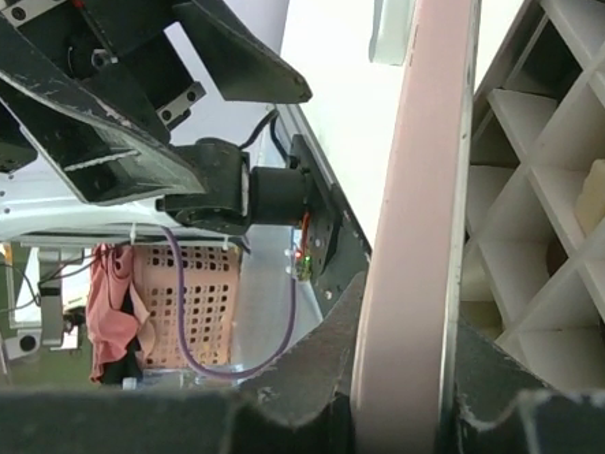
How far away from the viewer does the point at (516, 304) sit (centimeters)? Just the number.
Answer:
22.5
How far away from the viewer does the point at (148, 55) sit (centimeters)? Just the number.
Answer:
33.8
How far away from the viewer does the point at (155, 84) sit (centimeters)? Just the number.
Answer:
34.5
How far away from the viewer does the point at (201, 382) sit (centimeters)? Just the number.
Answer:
103.4
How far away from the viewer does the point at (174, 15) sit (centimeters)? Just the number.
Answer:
33.4
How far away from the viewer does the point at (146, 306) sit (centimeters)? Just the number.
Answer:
101.3
